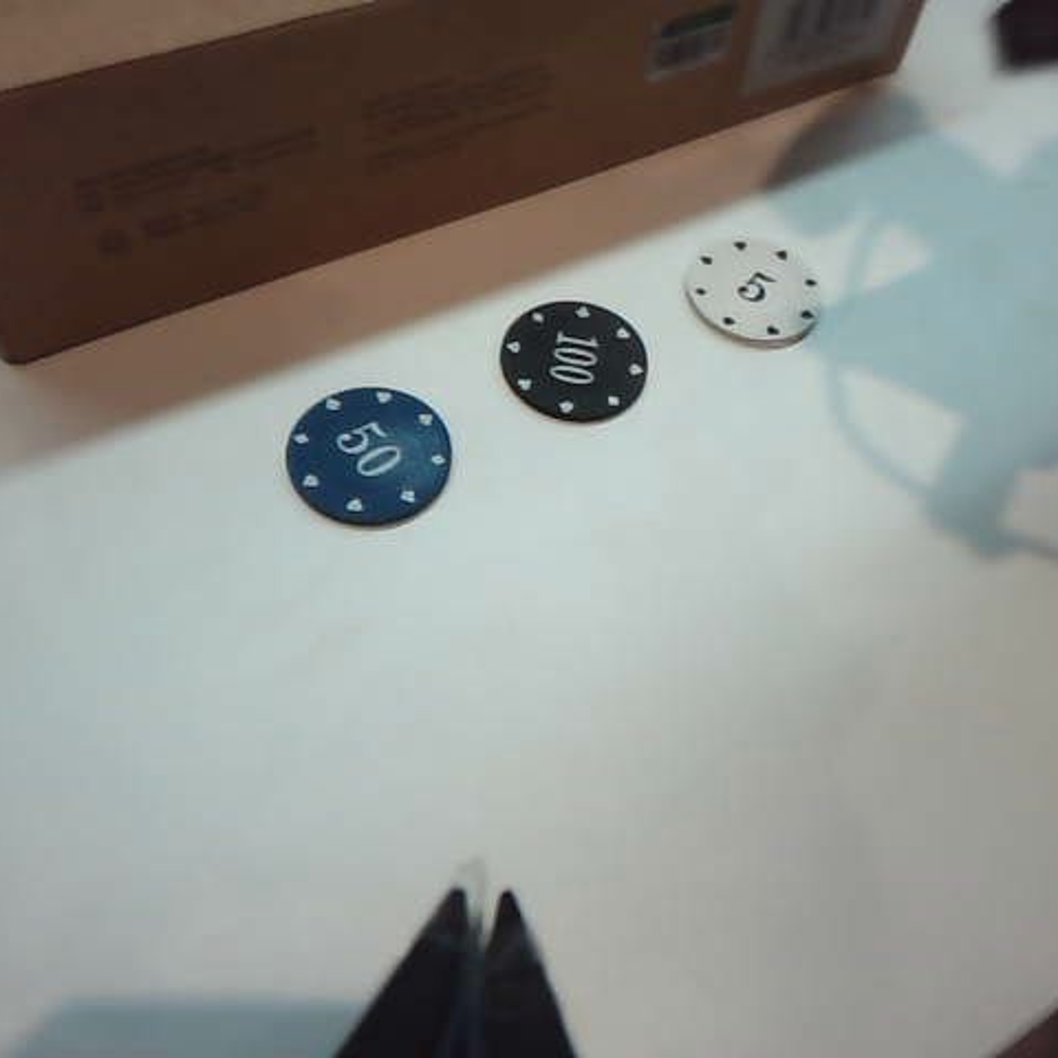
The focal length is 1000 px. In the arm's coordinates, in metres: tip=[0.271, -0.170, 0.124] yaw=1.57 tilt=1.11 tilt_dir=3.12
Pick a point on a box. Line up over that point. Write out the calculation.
Box: at (358, 111)
Spot straight below the gripper: below the image
Offset right in the image: about -0.045 m
Offset up in the image: about 0.198 m
Image right, in the arm's axes = (cos(yaw), sin(yaw)) = (cos(1.57), sin(1.57)) = (0.001, 1.000)
Image up, in the arm's axes = (-sin(yaw), cos(yaw)) = (-1.000, 0.001)
Move = offset right * image right + offset up * image up = -0.045 * (0.001, 1.000) + 0.198 * (-1.000, 0.001) = (-0.198, -0.045) m
Goal = tip + move = (0.271, -0.170) + (-0.198, -0.045) = (0.073, -0.215) m
Length of the move = sqrt((-0.198)^2 + (-0.045)^2) = 0.203 m
Lined up before moving (within 0.02 m)? 0.203 >= 0.02, so no
